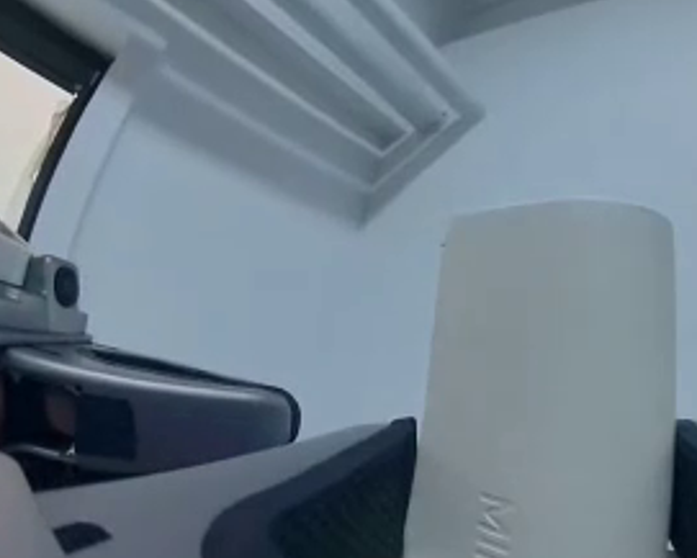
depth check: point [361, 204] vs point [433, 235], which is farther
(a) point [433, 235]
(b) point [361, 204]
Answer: (b) point [361, 204]
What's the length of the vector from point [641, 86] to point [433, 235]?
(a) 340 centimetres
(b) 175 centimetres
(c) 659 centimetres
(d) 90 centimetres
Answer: (d) 90 centimetres
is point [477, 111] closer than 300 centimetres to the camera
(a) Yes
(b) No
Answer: (a) Yes
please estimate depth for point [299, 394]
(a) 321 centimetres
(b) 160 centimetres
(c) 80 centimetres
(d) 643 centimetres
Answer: (b) 160 centimetres
